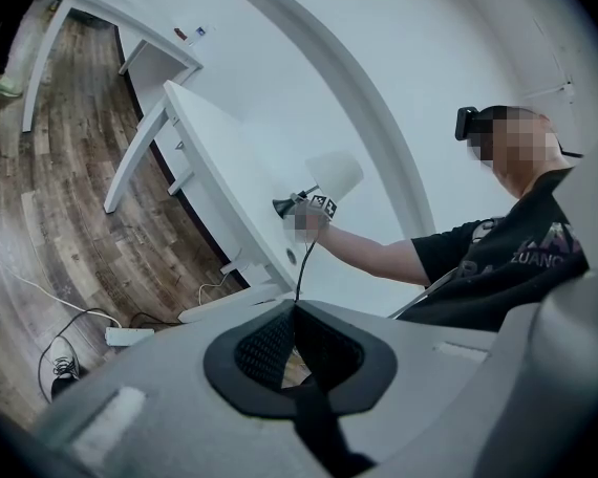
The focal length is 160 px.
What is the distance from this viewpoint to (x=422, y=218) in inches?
34.78

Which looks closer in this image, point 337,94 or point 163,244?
point 337,94

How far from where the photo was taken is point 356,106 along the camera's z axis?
27.73 inches

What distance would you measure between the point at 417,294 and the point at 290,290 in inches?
49.46

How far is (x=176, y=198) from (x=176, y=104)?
0.90 m

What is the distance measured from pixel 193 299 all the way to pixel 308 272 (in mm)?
784

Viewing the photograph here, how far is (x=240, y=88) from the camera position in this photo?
2.256 feet

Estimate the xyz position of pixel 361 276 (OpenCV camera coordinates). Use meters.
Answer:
(0.458, 0.278, 1.131)

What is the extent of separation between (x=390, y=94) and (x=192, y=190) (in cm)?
135.9

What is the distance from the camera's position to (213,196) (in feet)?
1.35

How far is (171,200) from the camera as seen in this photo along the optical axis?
36.48 inches

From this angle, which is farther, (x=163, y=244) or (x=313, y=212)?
(x=163, y=244)

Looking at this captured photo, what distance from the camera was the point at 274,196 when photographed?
692mm

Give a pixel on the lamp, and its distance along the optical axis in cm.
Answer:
(333, 173), 52.3 cm

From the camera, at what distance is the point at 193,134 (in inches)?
12.78

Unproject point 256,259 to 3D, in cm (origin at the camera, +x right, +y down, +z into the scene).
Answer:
(-13.2, 6.5, 48.6)

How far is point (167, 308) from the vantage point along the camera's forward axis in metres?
0.66

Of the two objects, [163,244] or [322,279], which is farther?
[322,279]
